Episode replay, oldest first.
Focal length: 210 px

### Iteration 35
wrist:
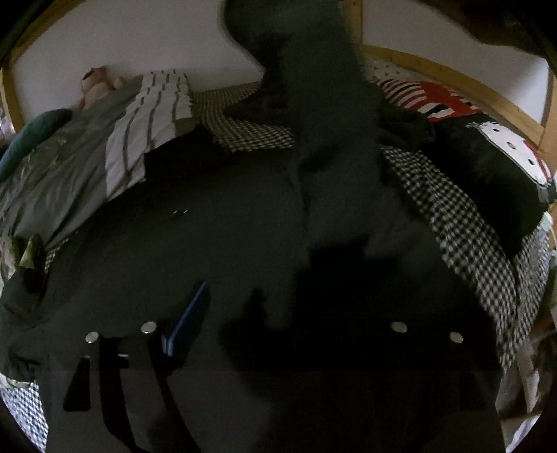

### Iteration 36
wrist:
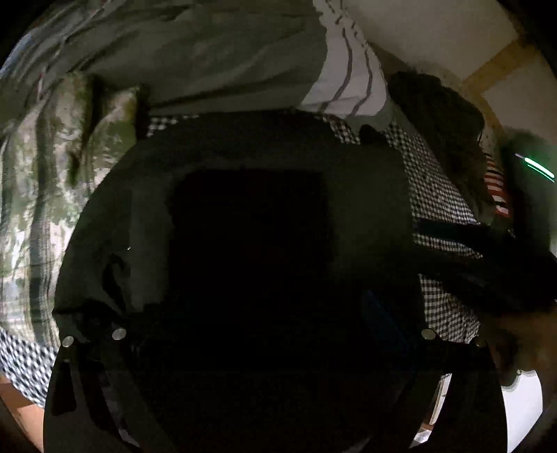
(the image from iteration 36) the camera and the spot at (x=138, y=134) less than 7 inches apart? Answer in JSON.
{"estimate": false}
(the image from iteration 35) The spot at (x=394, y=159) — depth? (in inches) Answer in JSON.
{"estimate_in": 14}
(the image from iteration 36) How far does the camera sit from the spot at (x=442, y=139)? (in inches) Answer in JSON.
{"estimate_in": 18}
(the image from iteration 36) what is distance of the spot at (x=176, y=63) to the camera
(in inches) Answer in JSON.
{"estimate_in": 8}
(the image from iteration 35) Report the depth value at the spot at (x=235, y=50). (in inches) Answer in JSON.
{"estimate_in": 30}
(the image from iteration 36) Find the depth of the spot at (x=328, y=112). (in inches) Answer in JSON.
{"estimate_in": 12}
